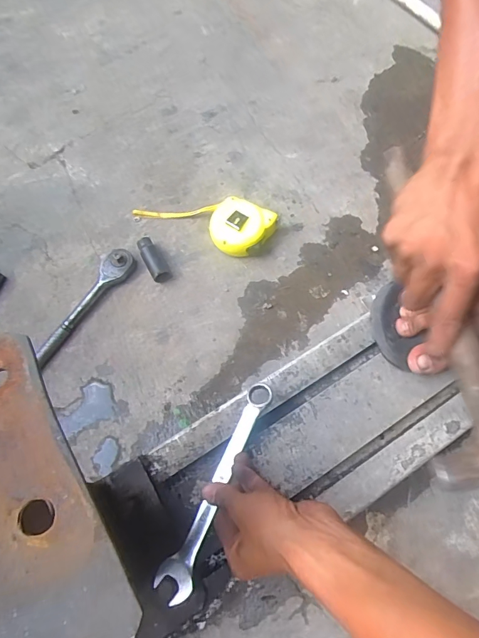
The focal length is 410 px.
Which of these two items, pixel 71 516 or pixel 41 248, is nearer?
pixel 71 516

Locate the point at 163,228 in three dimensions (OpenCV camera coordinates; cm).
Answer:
(-10.5, -12.5, 57.2)

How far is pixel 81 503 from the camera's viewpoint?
18.1cm

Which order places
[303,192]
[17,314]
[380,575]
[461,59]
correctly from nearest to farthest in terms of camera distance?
[380,575] → [461,59] → [17,314] → [303,192]

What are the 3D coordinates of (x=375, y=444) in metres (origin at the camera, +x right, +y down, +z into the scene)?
(0.140, 0.130, 0.427)

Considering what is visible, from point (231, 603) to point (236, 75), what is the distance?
0.731 meters

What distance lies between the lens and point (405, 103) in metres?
0.670

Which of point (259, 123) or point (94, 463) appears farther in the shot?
point (259, 123)

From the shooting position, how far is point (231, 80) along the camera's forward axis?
26.82 inches

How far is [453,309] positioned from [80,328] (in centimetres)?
41.1

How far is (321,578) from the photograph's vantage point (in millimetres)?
251

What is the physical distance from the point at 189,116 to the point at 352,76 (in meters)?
0.282

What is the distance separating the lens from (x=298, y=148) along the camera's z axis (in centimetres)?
63.5

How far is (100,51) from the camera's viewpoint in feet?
2.271

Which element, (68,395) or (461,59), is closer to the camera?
(461,59)

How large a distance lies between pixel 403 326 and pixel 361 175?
11.33 inches

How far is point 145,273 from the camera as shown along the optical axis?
547mm

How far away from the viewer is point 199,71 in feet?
2.240

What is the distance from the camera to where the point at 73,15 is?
0.729 meters

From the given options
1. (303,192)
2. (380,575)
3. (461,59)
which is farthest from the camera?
(303,192)

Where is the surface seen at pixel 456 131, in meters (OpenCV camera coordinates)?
(0.159, -0.137, 0.302)

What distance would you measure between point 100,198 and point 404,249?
1.448 ft

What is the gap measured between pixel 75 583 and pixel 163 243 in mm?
449
